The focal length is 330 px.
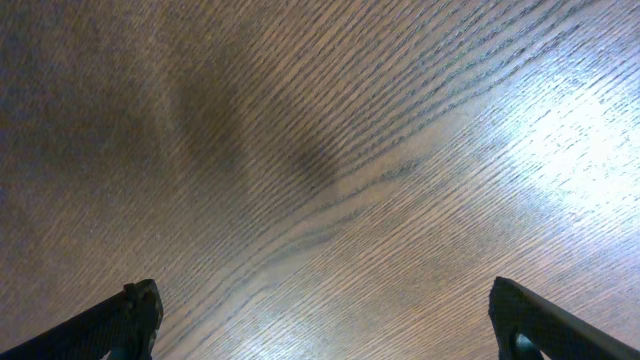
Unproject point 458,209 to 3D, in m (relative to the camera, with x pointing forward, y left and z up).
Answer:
(0.153, -0.067, -0.015)

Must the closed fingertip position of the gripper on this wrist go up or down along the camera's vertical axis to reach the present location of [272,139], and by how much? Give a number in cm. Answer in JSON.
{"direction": "up", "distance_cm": 5.2}

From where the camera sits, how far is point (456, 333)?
185 mm

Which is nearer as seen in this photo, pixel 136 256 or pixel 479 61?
pixel 479 61

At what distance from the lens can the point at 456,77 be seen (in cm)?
13.0

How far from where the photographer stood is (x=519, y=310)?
8.1 cm

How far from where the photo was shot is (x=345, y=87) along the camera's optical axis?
0.133 metres

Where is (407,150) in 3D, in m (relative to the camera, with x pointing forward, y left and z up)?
(0.143, -0.040, 0.012)

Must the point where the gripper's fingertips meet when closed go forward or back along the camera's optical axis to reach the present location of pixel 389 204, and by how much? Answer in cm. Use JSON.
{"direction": "forward", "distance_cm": 5.9}

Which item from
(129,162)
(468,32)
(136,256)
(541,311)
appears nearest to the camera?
(541,311)

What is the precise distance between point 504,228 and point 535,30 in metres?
0.088

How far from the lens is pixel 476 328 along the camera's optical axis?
7.19 inches

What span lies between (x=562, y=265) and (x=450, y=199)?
0.237 feet

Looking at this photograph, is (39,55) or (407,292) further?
(407,292)

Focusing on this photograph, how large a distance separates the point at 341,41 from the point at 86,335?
11.9 cm

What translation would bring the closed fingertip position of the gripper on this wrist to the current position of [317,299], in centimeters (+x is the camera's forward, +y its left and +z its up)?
(8.4, 0.0, -3.2)

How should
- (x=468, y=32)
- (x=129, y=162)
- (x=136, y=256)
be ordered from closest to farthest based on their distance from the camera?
(x=468, y=32) → (x=129, y=162) → (x=136, y=256)

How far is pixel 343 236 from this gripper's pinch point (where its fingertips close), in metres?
0.069

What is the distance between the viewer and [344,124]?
0.139 m

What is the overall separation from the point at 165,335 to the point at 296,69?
17.4cm

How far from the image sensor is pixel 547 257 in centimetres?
16.2

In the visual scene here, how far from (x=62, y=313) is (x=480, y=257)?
0.784ft

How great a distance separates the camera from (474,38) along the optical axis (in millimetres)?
124

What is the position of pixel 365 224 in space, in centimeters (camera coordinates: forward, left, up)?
(15.9, -2.4, -2.2)

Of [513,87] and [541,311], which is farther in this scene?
[513,87]

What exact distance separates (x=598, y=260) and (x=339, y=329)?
5.46 inches

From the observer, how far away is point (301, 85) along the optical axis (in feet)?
0.438
